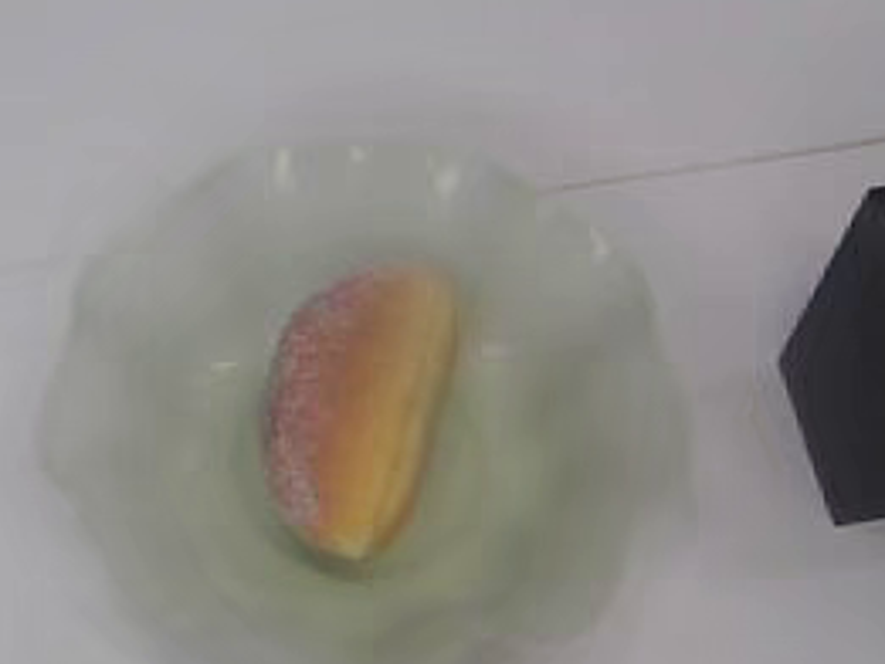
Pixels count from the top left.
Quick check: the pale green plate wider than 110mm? yep
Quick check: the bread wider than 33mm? yep
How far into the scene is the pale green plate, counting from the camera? ~601mm
